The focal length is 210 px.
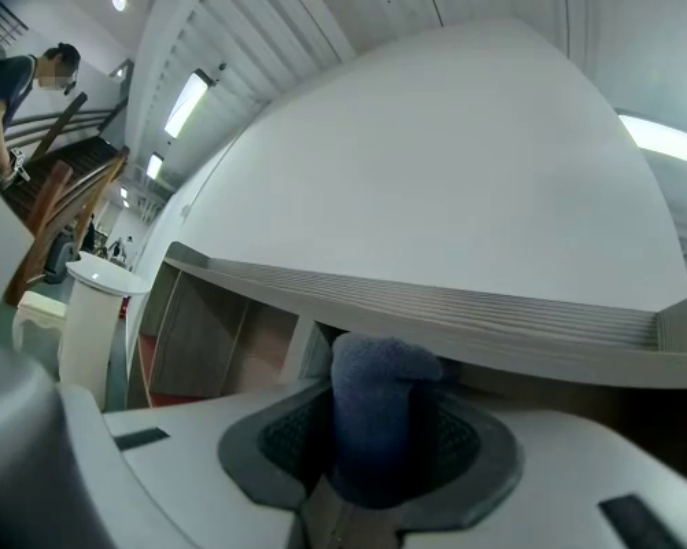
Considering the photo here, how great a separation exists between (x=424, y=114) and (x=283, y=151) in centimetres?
49.4

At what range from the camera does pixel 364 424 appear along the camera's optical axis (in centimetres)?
7.9

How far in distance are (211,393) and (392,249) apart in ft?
1.32

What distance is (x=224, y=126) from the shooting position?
1979mm

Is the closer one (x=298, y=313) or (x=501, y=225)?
(x=298, y=313)

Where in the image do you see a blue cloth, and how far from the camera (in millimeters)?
(377,411), 77 millimeters

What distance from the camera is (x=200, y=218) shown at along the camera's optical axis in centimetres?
93.5

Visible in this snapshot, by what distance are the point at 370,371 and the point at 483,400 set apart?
0.05 metres

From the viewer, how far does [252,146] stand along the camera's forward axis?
98.1cm

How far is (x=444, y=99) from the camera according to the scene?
0.33m

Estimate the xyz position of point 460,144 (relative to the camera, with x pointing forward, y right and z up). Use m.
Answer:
(0.262, 0.177, 0.208)

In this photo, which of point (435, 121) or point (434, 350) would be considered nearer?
point (434, 350)

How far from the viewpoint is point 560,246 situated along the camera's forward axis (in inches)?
5.57

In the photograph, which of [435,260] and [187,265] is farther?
[187,265]

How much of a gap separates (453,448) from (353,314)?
67 mm

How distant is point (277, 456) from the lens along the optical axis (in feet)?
0.19

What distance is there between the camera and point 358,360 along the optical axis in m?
0.08

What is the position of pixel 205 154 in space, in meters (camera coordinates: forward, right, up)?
(2.481, -1.994, 1.655)
